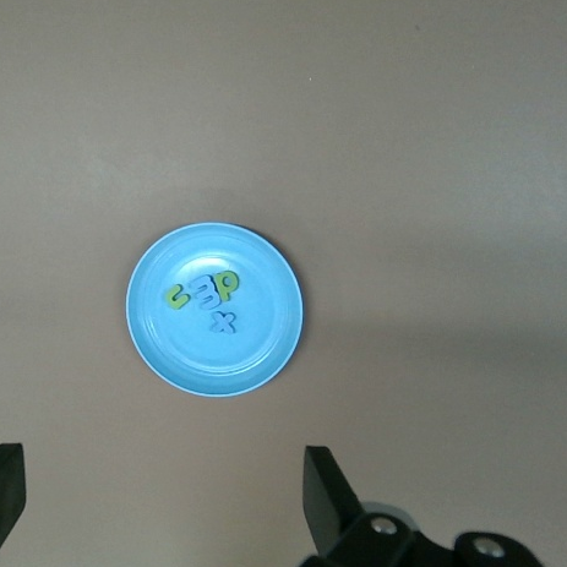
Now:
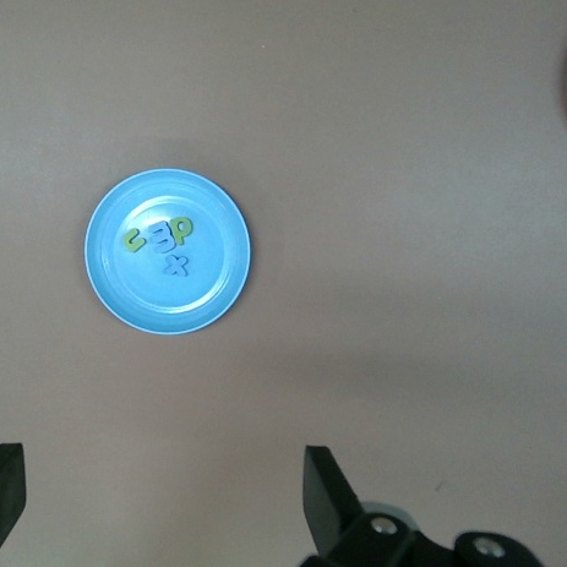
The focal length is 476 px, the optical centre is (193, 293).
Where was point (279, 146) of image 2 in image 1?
[335, 192]
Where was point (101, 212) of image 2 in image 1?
[141, 269]
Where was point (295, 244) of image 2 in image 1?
[355, 300]
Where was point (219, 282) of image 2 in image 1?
[269, 342]
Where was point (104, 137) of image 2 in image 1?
[145, 189]
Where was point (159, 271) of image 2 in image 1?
[205, 328]
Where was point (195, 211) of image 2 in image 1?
[242, 265]
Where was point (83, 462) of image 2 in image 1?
[130, 519]
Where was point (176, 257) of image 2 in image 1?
[223, 314]
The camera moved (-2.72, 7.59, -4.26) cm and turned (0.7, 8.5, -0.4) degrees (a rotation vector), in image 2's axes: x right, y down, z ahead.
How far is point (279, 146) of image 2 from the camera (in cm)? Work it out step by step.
In image 1: (335, 192)
Lens distortion: small
With the camera's turn undone = (335, 192) rotated by (-0.7, -8.5, 0.4) degrees = (261, 202)
Shift in y = 202 − 146 = 56 px
Pixels from centre = 202 − 293 = -91 px
Depth = (focal length × move down − pixels from centre × move ahead) ÷ shift = (476 × 7.59 − (-91) × (-4.26)) ÷ 56 = (3612.84 − 387.66) ÷ 56 = 3225.18 ÷ 56 = 57.6 cm
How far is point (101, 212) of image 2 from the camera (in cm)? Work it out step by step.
In image 1: (141, 269)
Lens distortion: small
With the camera's turn undone = (141, 269) rotated by (-0.7, -8.5, 0.4) degrees = (68, 274)
Shift in y = 274 − 212 = 62 px
Pixels from centre = 274 − 293 = -19 px
Depth = (focal length × move down − pixels from centre × move ahead) ÷ shift = (476 × 7.59 − (-19) × (-4.26)) ÷ 62 = (3612.84 − 80.94) ÷ 62 = 3531.9 ÷ 62 = 57.0 cm
